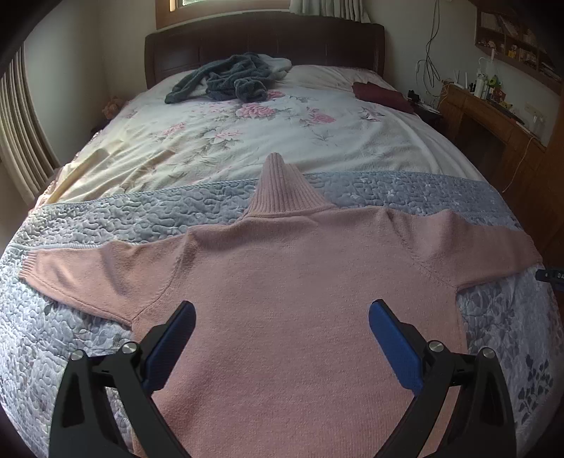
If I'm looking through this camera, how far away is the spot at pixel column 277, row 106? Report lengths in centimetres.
72.3cm
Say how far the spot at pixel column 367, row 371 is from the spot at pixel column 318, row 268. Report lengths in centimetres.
15.7cm
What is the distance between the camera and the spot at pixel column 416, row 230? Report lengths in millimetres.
331mm
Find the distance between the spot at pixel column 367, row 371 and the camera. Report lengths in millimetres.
199mm
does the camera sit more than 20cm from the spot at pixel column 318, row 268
Yes
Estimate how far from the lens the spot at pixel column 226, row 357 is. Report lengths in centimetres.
22.4cm
